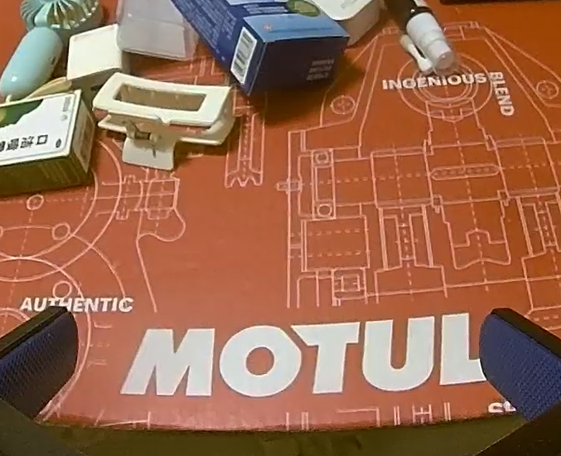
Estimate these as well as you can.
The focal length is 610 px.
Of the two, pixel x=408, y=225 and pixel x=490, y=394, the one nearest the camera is pixel x=490, y=394.
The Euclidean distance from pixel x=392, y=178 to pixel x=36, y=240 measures 21.2 cm.
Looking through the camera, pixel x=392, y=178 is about 34.3 cm away.
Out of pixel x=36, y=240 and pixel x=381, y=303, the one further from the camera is pixel x=36, y=240.
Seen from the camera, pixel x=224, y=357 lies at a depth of 30.0 cm.
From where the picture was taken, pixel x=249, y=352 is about 30.0 cm away.
